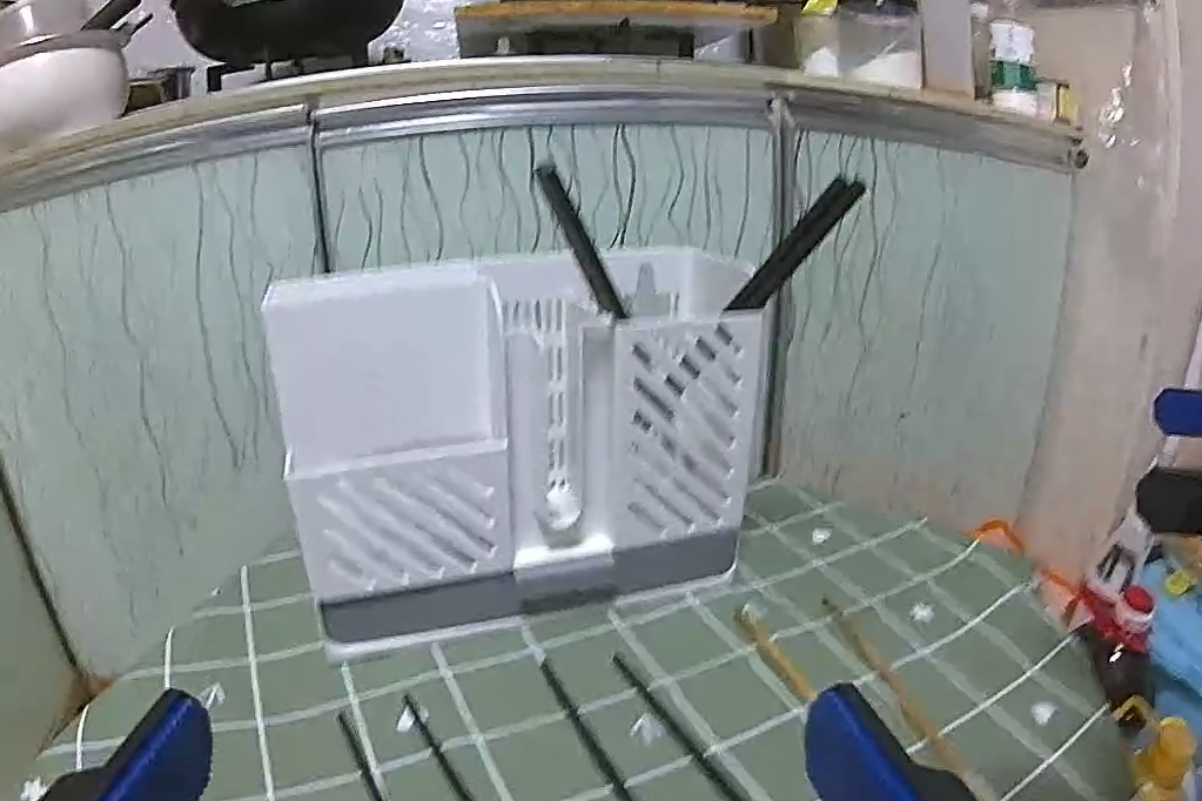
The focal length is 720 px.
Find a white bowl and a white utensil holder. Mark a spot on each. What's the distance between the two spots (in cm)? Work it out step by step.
White bowl: pixel (49, 89), depth ≈ 53.5 cm
White utensil holder: pixel (578, 450), depth ≈ 35.1 cm
Offset across the image ≈ 62.8 cm
Depth offset = 53.5 − 35.1 = 18.4 cm
Distance = √(offset across the image² + depth offset²) = √(62.8² + 18.4²) = 65.4 cm
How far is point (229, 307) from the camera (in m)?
0.66
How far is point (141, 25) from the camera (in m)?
0.61
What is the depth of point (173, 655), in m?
0.37
